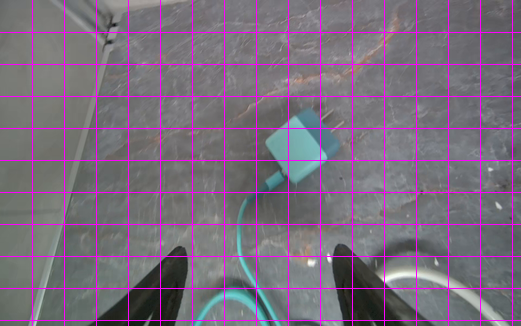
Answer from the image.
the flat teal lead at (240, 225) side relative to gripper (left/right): Left
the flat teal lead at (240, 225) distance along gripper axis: 5.7 centimetres
